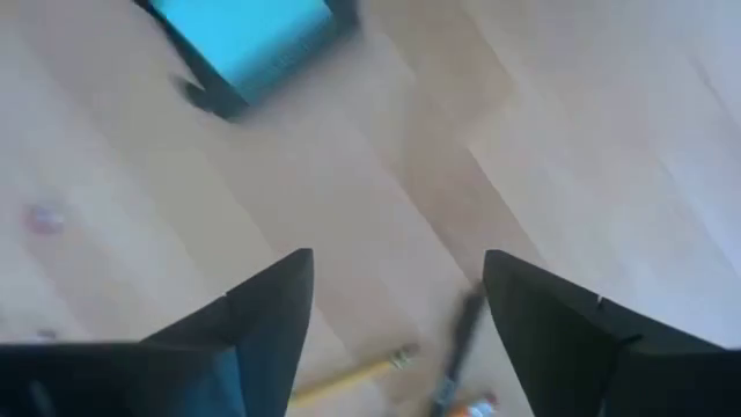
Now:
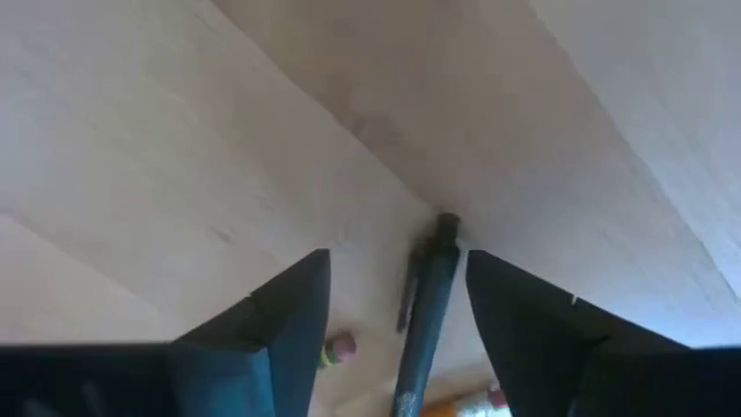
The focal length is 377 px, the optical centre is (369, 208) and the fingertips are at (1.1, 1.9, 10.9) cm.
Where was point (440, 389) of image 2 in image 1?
[461, 394]
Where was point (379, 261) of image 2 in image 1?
[442, 301]
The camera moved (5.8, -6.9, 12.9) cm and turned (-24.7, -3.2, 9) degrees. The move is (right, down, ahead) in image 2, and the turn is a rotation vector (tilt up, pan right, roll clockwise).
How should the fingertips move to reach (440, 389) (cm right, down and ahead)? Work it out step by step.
Same point in image 1: (461, 394)
Lens distortion: small
With the camera's turn undone = (461, 394) rotated by (24.7, 3.2, -9) degrees = (487, 204)
Disparity in y = 204 - 389 = -185 px
Pixels from centre = 204 - 208 = -4 px
Depth = (focal length · move down - pixels from centre · move ahead) / disparity = (377 · (-6.9) - (-4) · 12.9) / (-185) = (-2601.3 - (-51.6)) / (-185) = -2549.7 / (-185) = 13.8 cm
Right of the camera = (x - centre x) · depth / focal length = (440 - 369) · 13.8 / 377 = 2.6 cm
Down from the camera = (y - centre y) · depth / focal length = (389 - 208) · 13.8 / 377 = 6.6 cm
From the fingertips = (right, down, depth) - fingertips = (2.6, 6.6, 13.8) - (1.1, 1.9, 10.9) = (1.5, 4.7, 2.9) cm
If I closed now, would that point be between the fingertips? no
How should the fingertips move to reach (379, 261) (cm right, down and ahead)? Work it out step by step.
Same point in image 1: (442, 301)
Lens distortion: small
With the camera's turn undone = (442, 301) rotated by (24.7, 3.2, -9) degrees = (465, 122)
Disparity in y = 122 - 261 = -139 px
Pixels from centre = 122 - 208 = -86 px
Depth = (focal length · move down - pixels from centre · move ahead) / disparity = (377 · (-6.9) - (-86) · 12.9) / (-139) = (-2601.3 - (-1109.4)) / (-139) = -1491.9 / (-139) = 10.7 cm
Right of the camera = (x - centre x) · depth / focal length = (379 - 369) · 10.7 / 377 = 0.3 cm
Down from the camera = (y - centre y) · depth / focal length = (261 - 208) · 10.7 / 377 = 1.5 cm
From the fingertips = (right, down, depth) - fingertips = (0.3, 1.5, 10.7) - (1.1, 1.9, 10.9) = (-0.8, -0.4, -0.2) cm
If I closed now, would that point be between the fingertips? yes
